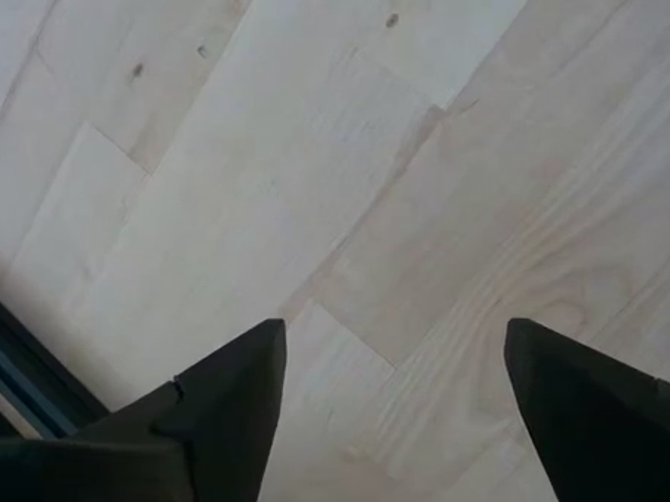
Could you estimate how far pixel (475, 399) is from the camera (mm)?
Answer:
184 millimeters
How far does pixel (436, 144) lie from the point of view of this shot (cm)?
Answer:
18.1 centimeters
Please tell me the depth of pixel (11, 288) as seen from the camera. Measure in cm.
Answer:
26.0 centimeters
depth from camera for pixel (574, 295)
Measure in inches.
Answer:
6.7 inches
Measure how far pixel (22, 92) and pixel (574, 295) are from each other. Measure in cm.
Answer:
27.1 centimeters
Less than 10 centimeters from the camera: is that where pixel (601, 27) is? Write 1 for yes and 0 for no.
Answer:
0
